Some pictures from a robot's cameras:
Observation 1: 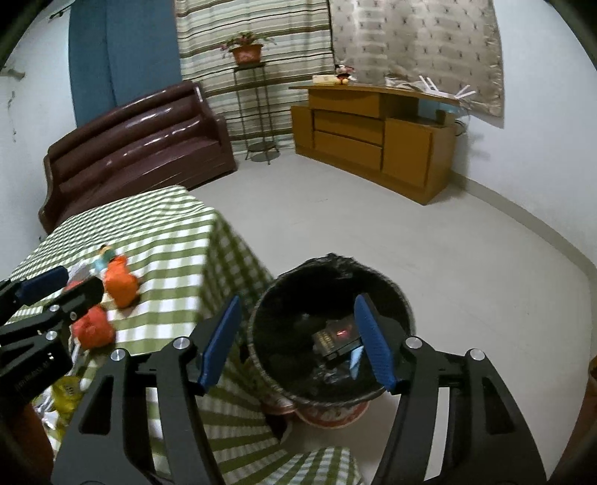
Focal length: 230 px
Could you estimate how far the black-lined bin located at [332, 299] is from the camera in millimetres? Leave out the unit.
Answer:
333
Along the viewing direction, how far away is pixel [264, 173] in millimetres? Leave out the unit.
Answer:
1711
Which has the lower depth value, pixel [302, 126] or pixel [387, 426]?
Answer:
pixel [387, 426]
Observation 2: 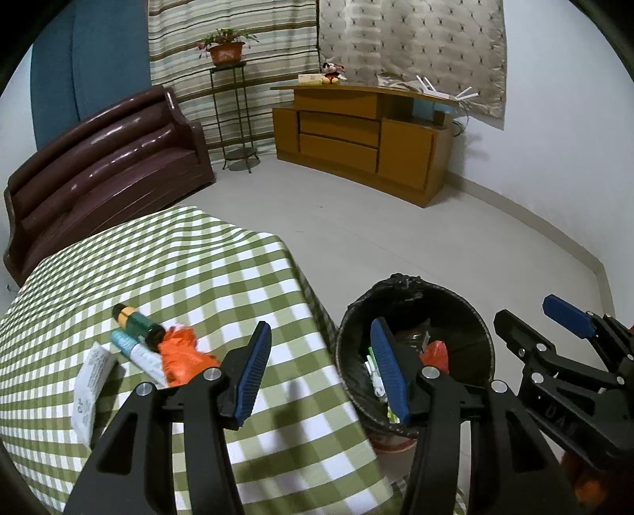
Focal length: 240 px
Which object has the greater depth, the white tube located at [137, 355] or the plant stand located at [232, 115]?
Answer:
plant stand
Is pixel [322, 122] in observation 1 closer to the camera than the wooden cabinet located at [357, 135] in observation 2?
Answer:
no
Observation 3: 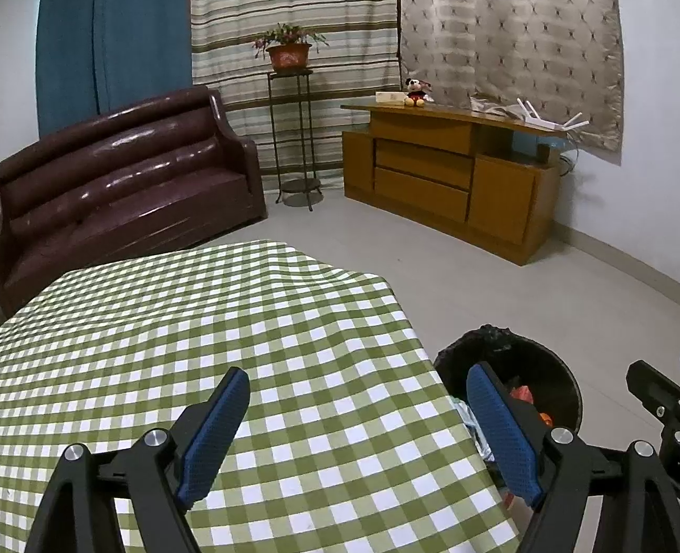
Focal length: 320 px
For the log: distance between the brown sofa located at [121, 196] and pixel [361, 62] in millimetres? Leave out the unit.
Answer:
1746
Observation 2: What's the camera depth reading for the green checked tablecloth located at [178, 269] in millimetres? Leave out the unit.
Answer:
214
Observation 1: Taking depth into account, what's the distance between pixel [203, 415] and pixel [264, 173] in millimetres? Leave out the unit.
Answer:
1729
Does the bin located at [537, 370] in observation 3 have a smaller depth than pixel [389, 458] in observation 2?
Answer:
yes
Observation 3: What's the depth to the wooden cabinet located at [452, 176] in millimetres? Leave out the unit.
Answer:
1404
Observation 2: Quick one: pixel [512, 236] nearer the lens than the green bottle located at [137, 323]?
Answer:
no
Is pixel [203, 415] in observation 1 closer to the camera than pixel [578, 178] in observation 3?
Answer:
yes
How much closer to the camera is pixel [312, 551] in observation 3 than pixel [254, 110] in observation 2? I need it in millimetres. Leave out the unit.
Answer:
1496
